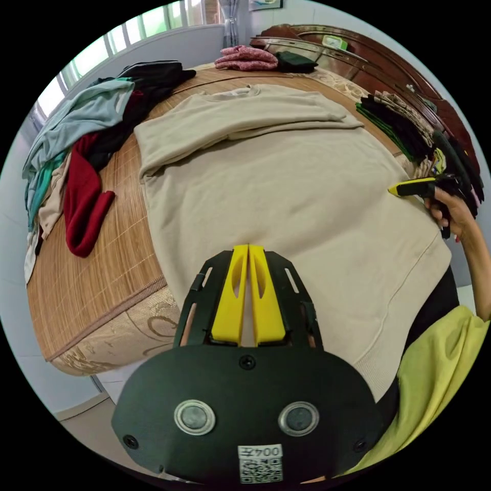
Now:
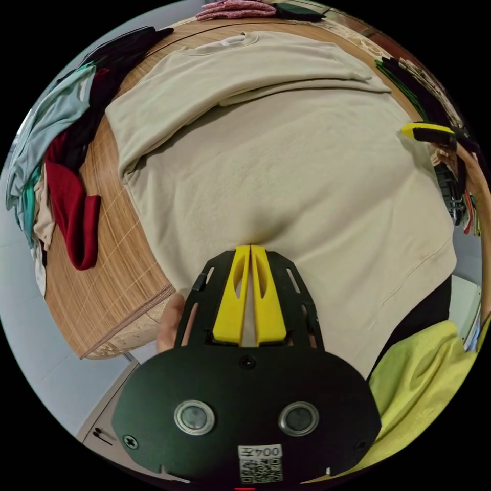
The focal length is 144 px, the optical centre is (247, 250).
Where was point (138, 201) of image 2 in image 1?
[151, 198]
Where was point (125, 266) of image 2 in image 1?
[119, 257]
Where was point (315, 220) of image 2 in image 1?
[304, 220]
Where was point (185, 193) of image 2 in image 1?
[193, 195]
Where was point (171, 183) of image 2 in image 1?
[183, 187]
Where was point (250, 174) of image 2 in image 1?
[249, 185]
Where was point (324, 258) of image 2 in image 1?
[317, 255]
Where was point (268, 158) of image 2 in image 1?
[263, 174]
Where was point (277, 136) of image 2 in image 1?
[271, 161]
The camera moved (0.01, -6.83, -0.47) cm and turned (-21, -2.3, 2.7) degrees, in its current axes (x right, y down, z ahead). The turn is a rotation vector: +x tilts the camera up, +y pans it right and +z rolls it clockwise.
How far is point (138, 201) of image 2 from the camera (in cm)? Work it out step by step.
Same point in image 1: (151, 198)
Lens distortion: too large to triangulate
Estimated depth ≈ 15.6 cm
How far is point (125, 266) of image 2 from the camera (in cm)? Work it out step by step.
Same point in image 1: (119, 257)
Lens distortion: too large to triangulate
Estimated depth ≈ 17.6 cm
